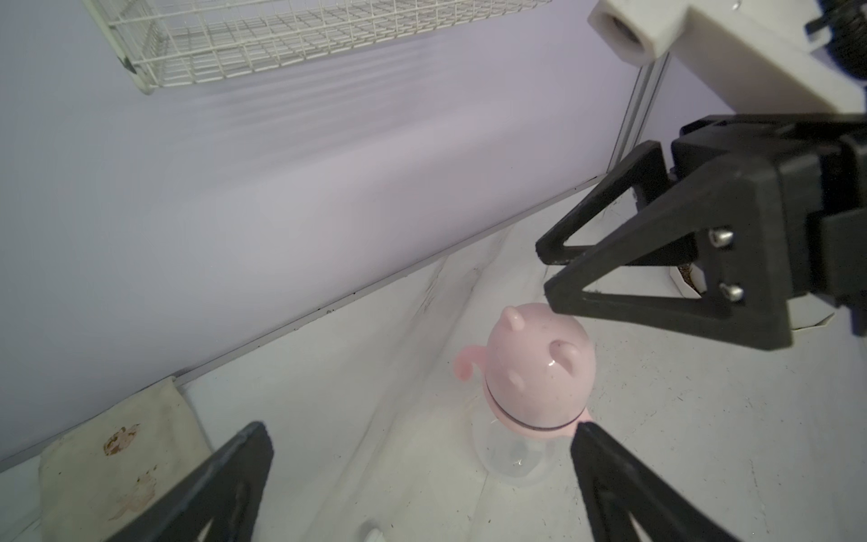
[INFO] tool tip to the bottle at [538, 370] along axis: 7 centimetres
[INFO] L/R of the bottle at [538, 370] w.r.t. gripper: right
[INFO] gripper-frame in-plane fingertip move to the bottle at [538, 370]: right 6 centimetres, down 4 centimetres
